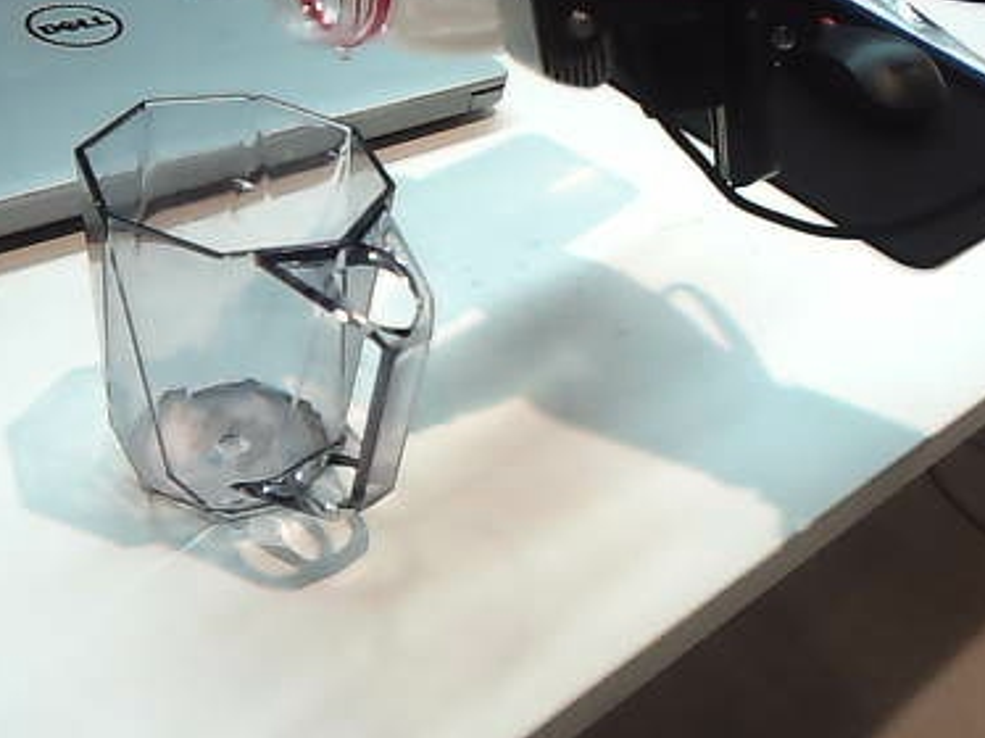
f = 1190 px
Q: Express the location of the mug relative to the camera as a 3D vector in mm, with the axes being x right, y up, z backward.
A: [-64, 13, -303]
